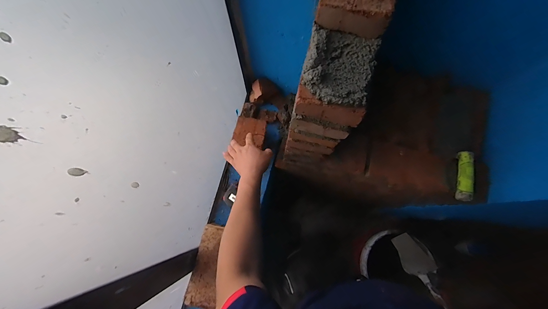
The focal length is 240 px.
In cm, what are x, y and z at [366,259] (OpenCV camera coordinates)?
(40.6, 46.3, 105.6)

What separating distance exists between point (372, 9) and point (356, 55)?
0.060 metres

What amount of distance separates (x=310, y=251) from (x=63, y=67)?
138.7cm

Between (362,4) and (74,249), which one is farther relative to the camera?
(362,4)

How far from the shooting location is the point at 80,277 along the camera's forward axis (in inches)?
11.43

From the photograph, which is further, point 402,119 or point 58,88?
point 402,119

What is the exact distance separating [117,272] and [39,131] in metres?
0.250

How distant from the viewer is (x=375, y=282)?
39.82 inches

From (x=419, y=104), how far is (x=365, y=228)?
0.913 meters

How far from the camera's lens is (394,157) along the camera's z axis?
0.665 m

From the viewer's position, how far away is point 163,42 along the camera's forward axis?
338 mm

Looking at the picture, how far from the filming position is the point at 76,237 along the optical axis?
0.269 m

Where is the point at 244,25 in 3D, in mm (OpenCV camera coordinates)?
(-76, -331, 615)

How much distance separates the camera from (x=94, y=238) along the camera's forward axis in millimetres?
298

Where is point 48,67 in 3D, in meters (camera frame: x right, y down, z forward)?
(-0.185, -0.072, 0.197)

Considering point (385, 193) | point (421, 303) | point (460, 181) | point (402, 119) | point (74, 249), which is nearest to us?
point (74, 249)

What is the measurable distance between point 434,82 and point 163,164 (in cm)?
74.4

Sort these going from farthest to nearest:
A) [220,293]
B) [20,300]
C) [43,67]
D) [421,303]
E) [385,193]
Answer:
[421,303]
[385,193]
[220,293]
[20,300]
[43,67]

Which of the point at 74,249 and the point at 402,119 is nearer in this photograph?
the point at 74,249

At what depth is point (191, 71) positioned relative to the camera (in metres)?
0.433

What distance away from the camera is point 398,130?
26.73 inches

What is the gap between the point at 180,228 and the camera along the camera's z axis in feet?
1.876

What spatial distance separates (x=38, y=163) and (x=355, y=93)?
35.8 cm
